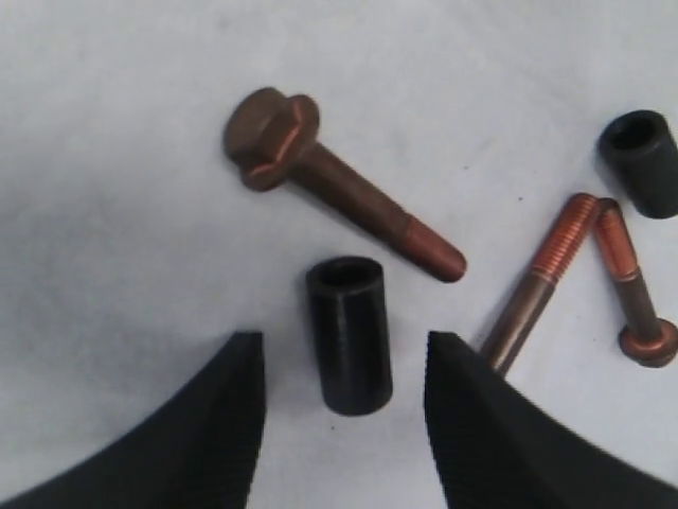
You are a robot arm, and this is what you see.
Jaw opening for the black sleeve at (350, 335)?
1.6 centimetres.
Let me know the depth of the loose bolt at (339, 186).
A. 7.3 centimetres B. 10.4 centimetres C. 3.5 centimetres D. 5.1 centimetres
B
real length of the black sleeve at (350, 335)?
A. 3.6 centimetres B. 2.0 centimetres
A
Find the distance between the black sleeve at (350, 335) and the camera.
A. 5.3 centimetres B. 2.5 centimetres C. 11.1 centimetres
C
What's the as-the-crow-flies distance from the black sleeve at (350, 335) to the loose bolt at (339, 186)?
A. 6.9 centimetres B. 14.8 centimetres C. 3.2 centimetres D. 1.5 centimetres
C
